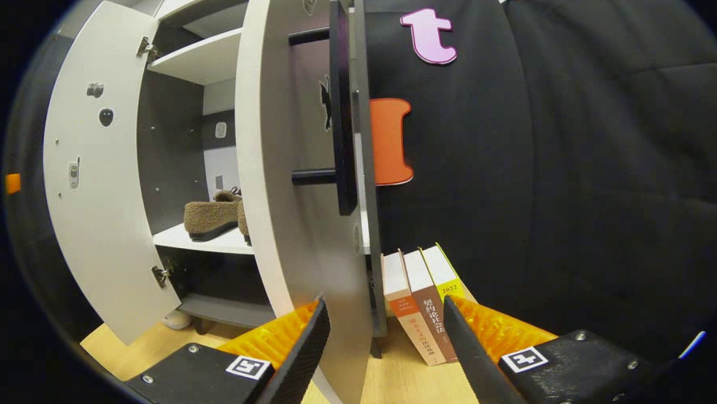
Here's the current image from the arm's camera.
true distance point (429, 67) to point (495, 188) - 58.6 cm
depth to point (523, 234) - 89.8 cm
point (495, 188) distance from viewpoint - 87.2 cm
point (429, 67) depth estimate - 79.1 cm
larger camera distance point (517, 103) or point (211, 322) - point (517, 103)
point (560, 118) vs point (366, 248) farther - point (560, 118)
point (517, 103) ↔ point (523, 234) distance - 61.6 cm
